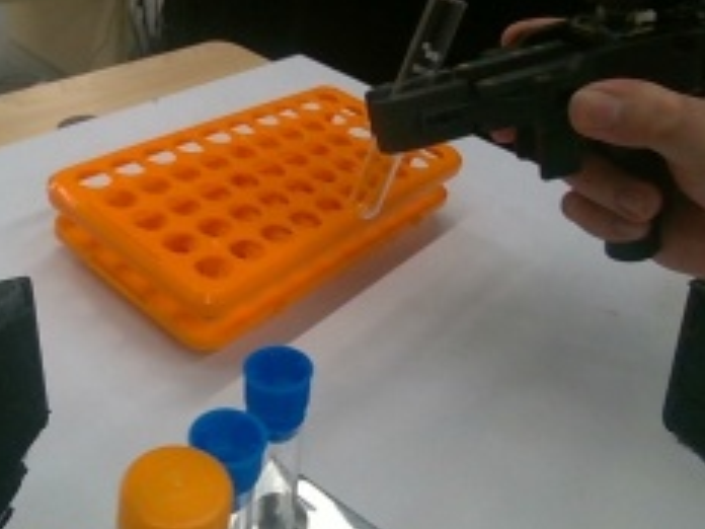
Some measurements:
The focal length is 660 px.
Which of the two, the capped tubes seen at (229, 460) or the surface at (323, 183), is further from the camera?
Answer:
The surface at (323, 183).
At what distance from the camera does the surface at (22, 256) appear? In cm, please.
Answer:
34.5 cm.
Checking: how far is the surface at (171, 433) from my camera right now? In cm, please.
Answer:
28.0 cm.
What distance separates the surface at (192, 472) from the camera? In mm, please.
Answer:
120 mm.
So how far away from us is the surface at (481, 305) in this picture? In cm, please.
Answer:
40.7 cm.
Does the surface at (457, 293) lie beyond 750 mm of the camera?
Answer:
No.
